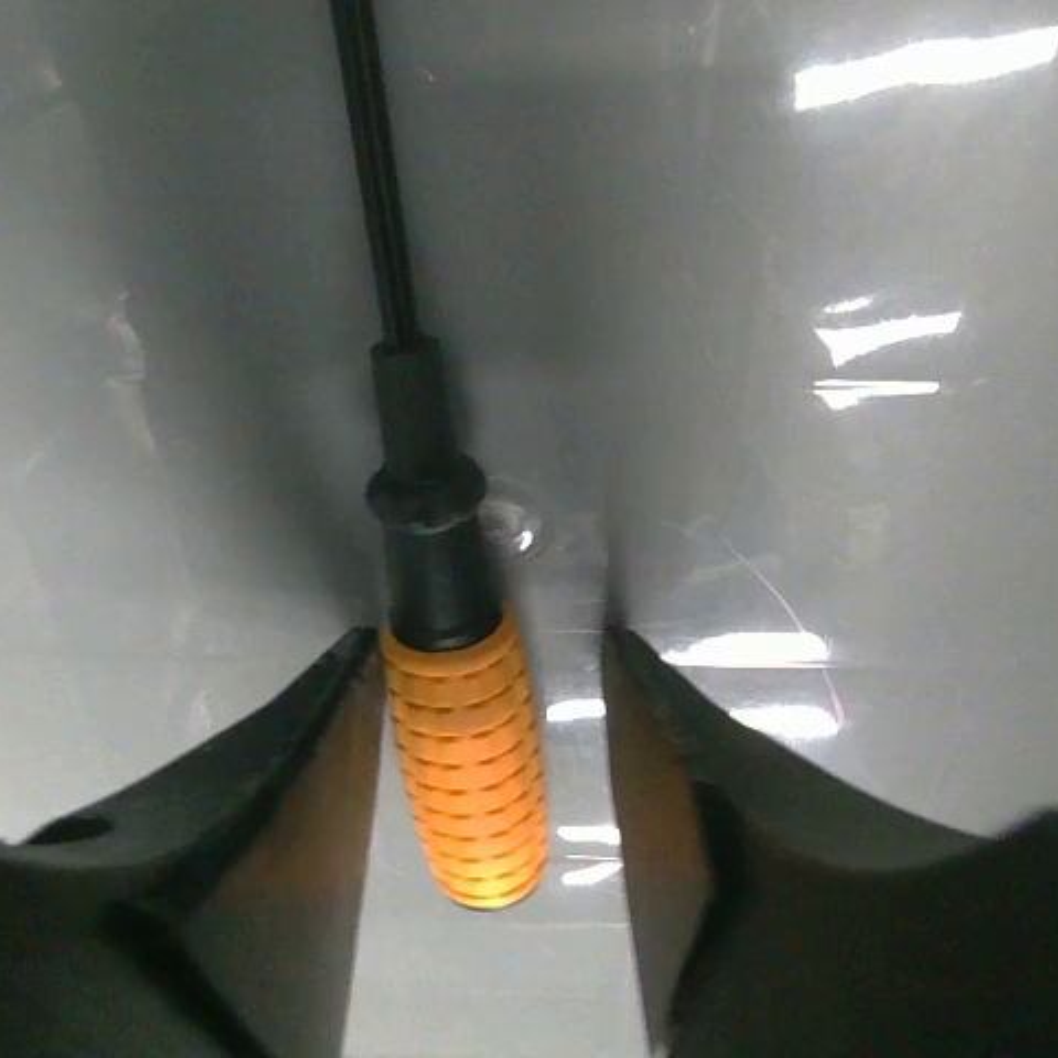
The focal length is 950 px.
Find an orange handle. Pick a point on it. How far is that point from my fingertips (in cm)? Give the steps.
Where the fingertips would meet: at (495, 652), depth ~ 14.9 cm
Orange handle: at (466, 732), depth ~ 13.8 cm
Ahead = object depth - fingertip depth = 13.8 - 14.9 = -1.1 cm
Right of the fingertips ~ -0.4 cm
Down from the fingertips ~ 1.1 cm
Total distance = sqrt(ahead**2 + right**2 + down**2) = sqrt((-1.1)**2 + (-0.4)**2 + 1.1**2) = 1.6 cm
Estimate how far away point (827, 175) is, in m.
0.11
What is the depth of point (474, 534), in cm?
13.4
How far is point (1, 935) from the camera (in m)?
0.04
